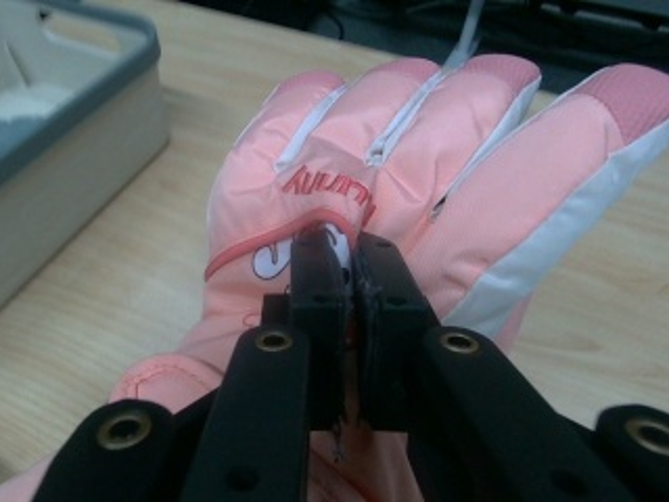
the pink glove located at (435, 178) or the spot at (147, 333) nearer to camera
Format: JSON
=> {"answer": "pink glove located at (435, 178)"}
the spot at (431, 344) or the spot at (7, 208) nearer to camera
Format: JSON
=> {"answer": "spot at (431, 344)"}
the spot at (532, 21) or the spot at (314, 258) nearer to camera
Format: JSON
=> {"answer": "spot at (314, 258)"}
the spot at (634, 321) or the spot at (231, 107) nearer to camera
Format: JSON
=> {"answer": "spot at (634, 321)"}
Estimate the real-world distance between the spot at (634, 321) and the pink glove located at (435, 178). [centimetres] Format: JSON
=> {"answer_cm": 23.6}
How far is the spot at (7, 208) away from the spot at (147, 333)? [centimetres] Format: JSON
=> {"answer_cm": 10.2}
